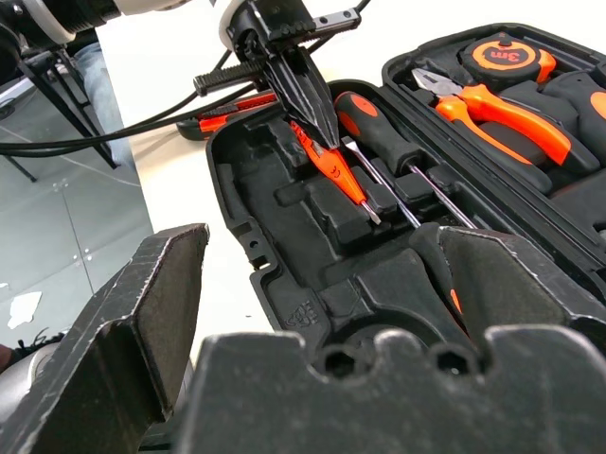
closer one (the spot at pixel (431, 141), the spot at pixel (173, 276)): The spot at pixel (173, 276)
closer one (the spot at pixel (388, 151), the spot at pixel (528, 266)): The spot at pixel (528, 266)
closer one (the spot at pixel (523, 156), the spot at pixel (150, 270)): The spot at pixel (150, 270)
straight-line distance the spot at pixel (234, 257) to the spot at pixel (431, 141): 147 mm
